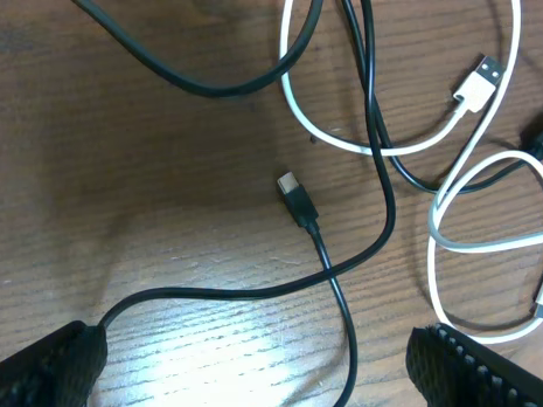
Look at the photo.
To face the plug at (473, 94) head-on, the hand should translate 10.2 centimetres to the right and 4.4 centimetres up.
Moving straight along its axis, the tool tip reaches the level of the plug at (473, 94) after 11.3 centimetres.
